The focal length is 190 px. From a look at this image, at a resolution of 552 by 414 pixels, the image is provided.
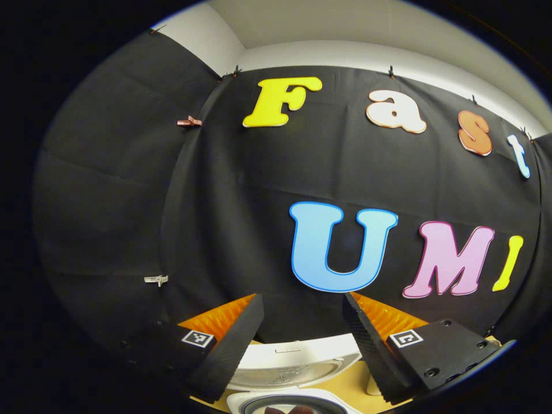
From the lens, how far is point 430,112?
437 millimetres

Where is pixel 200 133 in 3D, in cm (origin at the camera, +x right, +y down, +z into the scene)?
(-33.8, -36.1, 70.2)

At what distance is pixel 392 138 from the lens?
0.496 m

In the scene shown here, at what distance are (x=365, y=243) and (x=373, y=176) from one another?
0.782 feet

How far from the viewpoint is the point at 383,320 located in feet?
0.252

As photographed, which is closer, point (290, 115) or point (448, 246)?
point (448, 246)

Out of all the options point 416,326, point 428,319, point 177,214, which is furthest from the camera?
point 177,214

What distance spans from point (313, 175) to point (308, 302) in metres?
0.461

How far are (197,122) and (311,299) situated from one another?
35.65 inches

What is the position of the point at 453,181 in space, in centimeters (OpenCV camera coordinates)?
(59.6, -10.4, 39.8)

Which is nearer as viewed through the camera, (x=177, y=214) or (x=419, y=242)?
(x=419, y=242)

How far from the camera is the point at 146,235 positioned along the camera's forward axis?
576 millimetres

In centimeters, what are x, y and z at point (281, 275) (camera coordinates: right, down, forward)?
(1.3, 24.6, 55.0)

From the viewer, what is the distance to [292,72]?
648mm

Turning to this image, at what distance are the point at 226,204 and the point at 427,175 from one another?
69.5 cm

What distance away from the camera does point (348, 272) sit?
19.17 inches

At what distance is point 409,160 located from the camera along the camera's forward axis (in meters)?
0.470

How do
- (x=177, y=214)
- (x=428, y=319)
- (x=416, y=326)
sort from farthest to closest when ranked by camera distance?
(x=177, y=214) → (x=428, y=319) → (x=416, y=326)

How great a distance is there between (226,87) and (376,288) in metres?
1.179

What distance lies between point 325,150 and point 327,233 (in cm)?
30.5

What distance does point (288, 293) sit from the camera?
53.1 cm

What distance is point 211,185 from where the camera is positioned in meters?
0.641

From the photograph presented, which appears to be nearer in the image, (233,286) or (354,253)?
(354,253)
